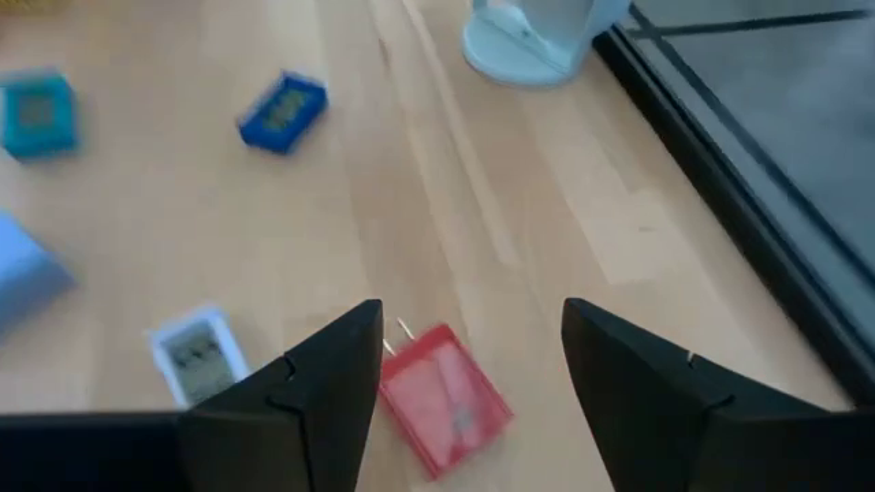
Say the depth of the blue packet at x=285, y=111. Measure in mm. Number only.
305
How wide does the hand have to open to take the red block at x=440, y=397, in mm? Number only.
44
